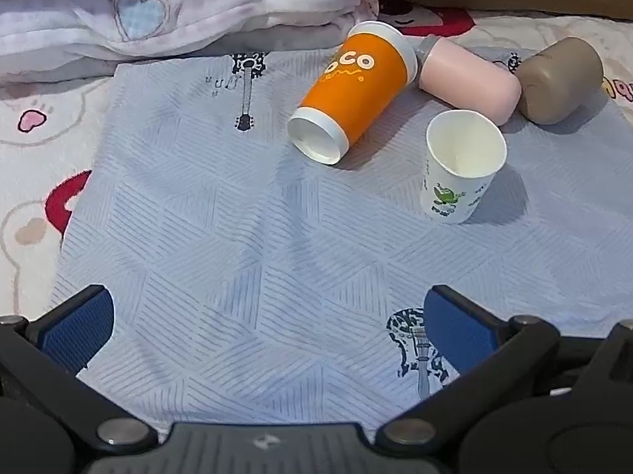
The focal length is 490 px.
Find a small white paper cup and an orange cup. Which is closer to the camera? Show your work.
Small white paper cup: at (466, 148), depth: about 37.6 cm
Orange cup: at (375, 63), depth: about 44.0 cm
Depths: 37.6 < 44.0
Answer: small white paper cup
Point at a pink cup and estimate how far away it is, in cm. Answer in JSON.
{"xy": [455, 74], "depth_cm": 46.2}
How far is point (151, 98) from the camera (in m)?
0.536
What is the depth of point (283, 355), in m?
0.338
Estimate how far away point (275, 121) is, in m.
0.500
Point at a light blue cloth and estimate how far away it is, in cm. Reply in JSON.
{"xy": [266, 278], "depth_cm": 38.2}
